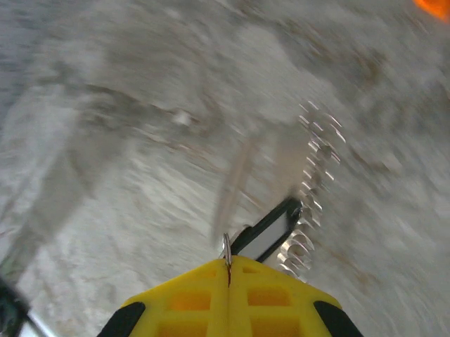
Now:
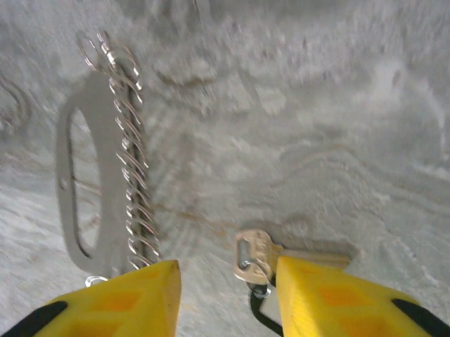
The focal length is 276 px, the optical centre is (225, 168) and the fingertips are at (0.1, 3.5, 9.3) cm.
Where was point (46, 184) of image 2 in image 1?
[210, 180]
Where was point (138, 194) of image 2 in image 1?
[307, 224]
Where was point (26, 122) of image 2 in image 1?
[211, 129]
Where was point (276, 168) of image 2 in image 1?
[430, 254]
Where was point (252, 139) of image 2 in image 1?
[416, 227]
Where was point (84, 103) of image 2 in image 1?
[275, 141]
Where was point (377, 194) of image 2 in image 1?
out of view
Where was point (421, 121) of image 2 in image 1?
out of view
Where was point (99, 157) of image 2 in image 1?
[273, 183]
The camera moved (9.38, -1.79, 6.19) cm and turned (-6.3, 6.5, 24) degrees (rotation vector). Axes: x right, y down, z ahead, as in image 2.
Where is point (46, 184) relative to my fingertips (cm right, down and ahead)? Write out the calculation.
In image 1: (210, 180)
Lens distortion: small
With the camera's turn undone = (210, 180) rotated by (6.3, -6.5, -24) degrees = (179, 162)
Parallax in x = 179 - 46 = 133 px
Pixels from centre = 179 - 225 = -46 px
Depth = (focal length * move right - pixels from centre * move ahead) / parallax = (276 * 9.38 - (-46) * 6.19) / 133 = (2588.88 - (-284.74)) / 133 = 2873.62 / 133 = 21.6 cm
Right of the camera: about -14.2 cm
Down from the camera: about 1.2 cm
Offset = (right, down, depth) - fingertips = (-14.2, 1.2, 21.6) - (0.1, 3.5, 9.3) = (-14.3, -2.3, 12.3) cm
Would closing now pinch that exact spot? no
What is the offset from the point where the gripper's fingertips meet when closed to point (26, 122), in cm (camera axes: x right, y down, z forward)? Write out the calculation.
In image 1: (211, 129)
Lens distortion: small
With the camera's turn undone = (211, 129) rotated by (6.3, -6.5, -24) degrees = (158, 114)
Parallax in x = 158 - 26 = 132 px
Pixels from centre = 158 - 225 = -67 px
Depth = (focal length * move right - pixels from centre * move ahead) / parallax = (276 * 9.38 - (-67) * 6.19) / 132 = (2588.88 - (-414.73)) / 132 = 3003.61 / 132 = 22.8 cm
Right of the camera: about -16.8 cm
Down from the camera: about -3.9 cm
Offset = (right, down, depth) - fingertips = (-16.8, -3.9, 22.8) - (0.1, 3.5, 9.3) = (-16.9, -7.4, 13.5) cm
Would closing now pinch that exact spot? no
